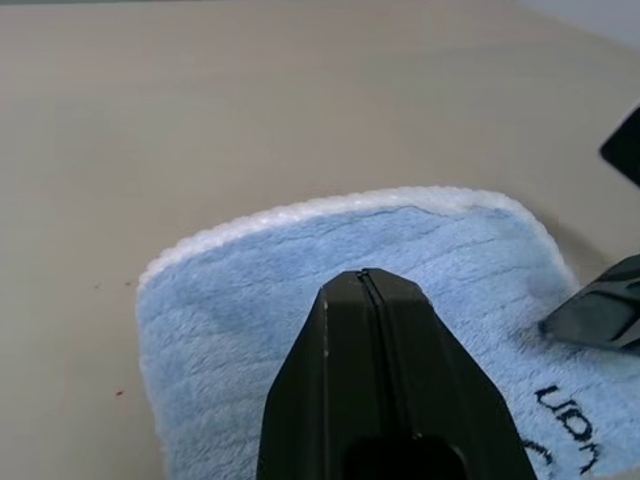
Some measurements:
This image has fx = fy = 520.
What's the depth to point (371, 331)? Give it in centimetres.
~7 centimetres.
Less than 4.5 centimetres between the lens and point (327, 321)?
No.
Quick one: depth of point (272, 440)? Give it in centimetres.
~6 centimetres.
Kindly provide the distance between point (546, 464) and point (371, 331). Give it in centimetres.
~10 centimetres.
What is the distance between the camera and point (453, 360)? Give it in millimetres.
~68 millimetres.
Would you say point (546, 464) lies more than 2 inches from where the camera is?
Yes.
